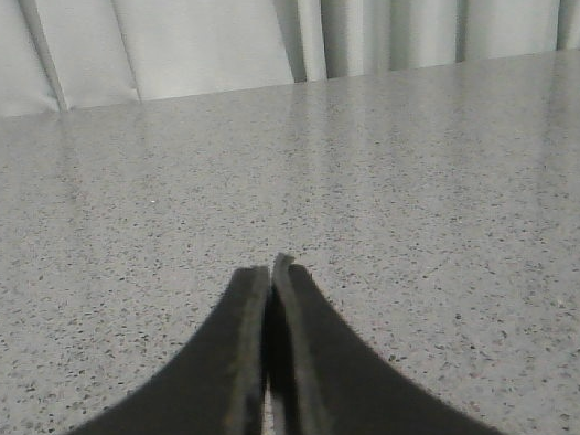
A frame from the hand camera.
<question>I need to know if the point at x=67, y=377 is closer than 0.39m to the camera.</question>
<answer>yes</answer>
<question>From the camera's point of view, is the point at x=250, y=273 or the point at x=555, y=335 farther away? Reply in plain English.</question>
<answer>Between the point at x=555, y=335 and the point at x=250, y=273, the object deeper in the scene is the point at x=555, y=335.</answer>
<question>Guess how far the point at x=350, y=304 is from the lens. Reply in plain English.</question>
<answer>As far as I can tell, the point at x=350, y=304 is 0.264m from the camera.</answer>
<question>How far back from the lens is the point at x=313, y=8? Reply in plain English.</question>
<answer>The z-distance from the camera to the point at x=313, y=8 is 0.649m.</answer>
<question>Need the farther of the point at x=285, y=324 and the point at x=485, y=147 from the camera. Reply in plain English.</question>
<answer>In terms of distance to the camera, between the point at x=285, y=324 and the point at x=485, y=147 the larger belongs to the point at x=485, y=147.</answer>
